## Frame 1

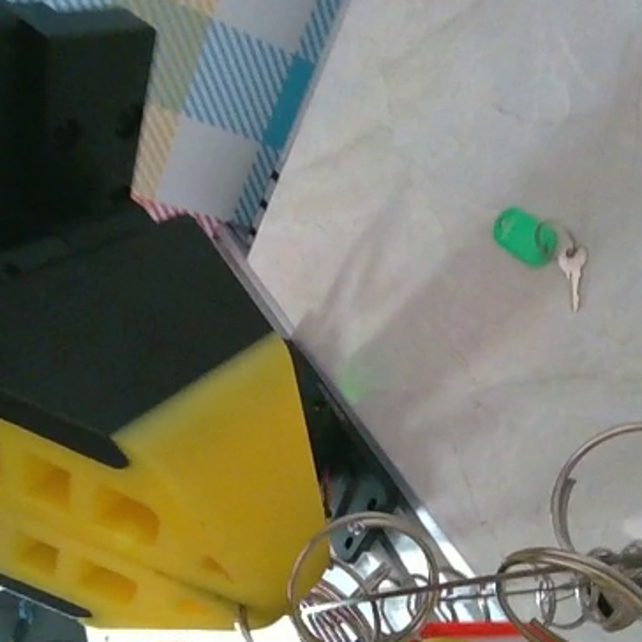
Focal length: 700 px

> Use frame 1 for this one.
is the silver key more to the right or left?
right
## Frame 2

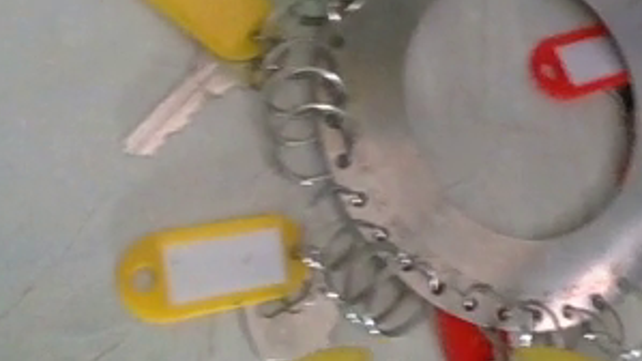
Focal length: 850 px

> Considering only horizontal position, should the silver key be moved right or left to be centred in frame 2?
right
